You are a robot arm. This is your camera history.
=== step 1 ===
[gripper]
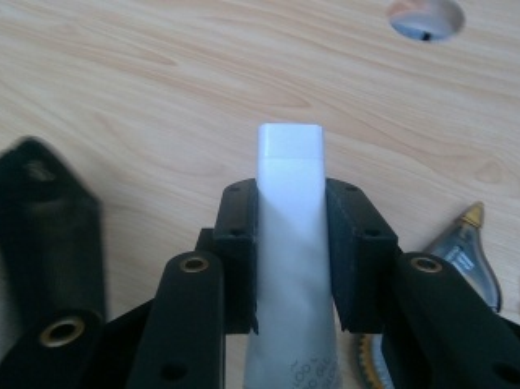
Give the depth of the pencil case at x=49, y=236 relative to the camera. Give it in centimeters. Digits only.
13.7
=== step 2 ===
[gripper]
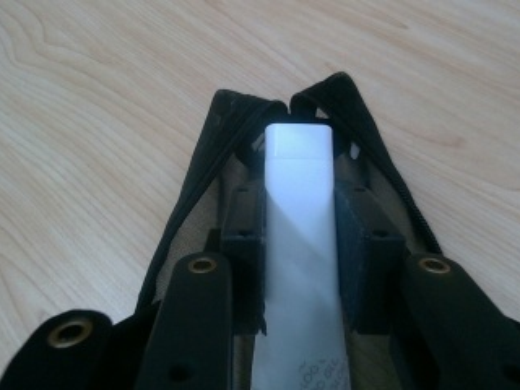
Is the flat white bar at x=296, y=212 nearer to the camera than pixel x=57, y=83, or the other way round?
flat white bar at x=296, y=212
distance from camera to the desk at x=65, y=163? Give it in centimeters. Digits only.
22.7
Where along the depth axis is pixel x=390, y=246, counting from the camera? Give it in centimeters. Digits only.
7.4
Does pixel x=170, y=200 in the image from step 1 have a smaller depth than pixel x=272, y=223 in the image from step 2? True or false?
false
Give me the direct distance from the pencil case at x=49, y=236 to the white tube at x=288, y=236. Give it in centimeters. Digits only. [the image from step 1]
9.9
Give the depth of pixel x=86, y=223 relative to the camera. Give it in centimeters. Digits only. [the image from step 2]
20.8
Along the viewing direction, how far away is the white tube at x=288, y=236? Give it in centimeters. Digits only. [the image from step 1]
9.5
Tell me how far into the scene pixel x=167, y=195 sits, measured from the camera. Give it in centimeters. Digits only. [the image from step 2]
20.9
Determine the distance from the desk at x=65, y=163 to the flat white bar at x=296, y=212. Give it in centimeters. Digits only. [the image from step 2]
18.6
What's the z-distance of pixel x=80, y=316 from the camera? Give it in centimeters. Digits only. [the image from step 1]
6.1
